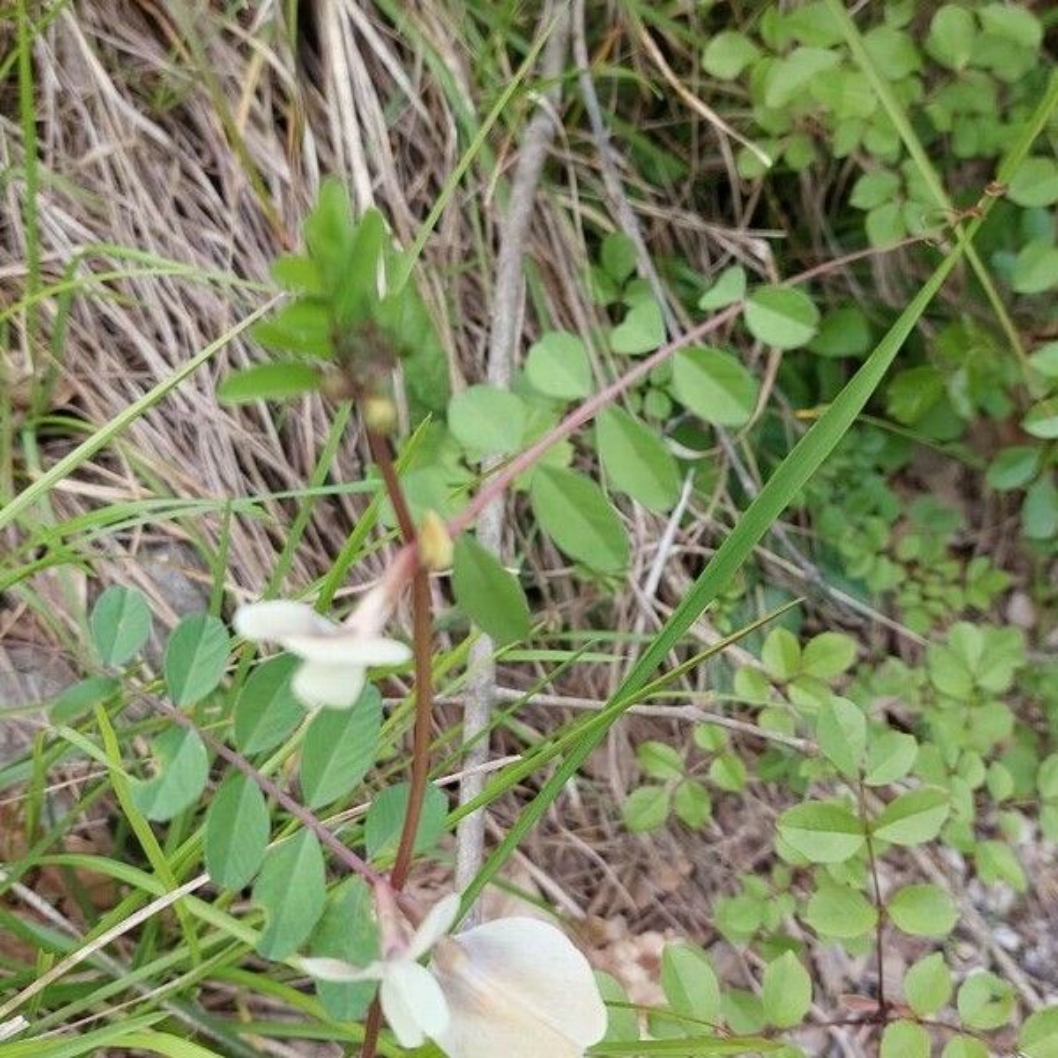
What distance separates point (x=485, y=582) from the camera? Use a full sentence. The image puts point (x=485, y=582) at a depth of 19 centimeters.
The white flower located at (x=325, y=646) vs the small green leaflet located at (x=348, y=947), which is nearer the lens? Use a full sentence. The nearer to the camera, of the white flower located at (x=325, y=646) and the small green leaflet located at (x=348, y=947), is the white flower.
At what distance from the camera does the plant stem located at (x=418, y=706) appear? Use a full sentence. The distance from the camera to the plant stem located at (x=418, y=706) is 18 centimeters.
Could you check if point (x=427, y=491) is closer to the camera than 10 centimeters? no
